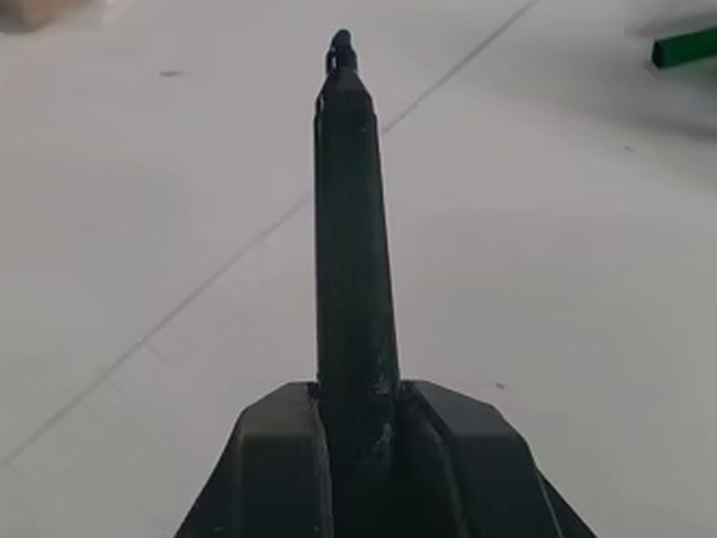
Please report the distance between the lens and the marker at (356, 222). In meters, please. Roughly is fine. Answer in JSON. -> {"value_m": 0.10}
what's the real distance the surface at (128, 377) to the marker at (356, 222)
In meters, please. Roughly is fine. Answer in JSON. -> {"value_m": 0.19}
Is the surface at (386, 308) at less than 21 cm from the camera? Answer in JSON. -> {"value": true}
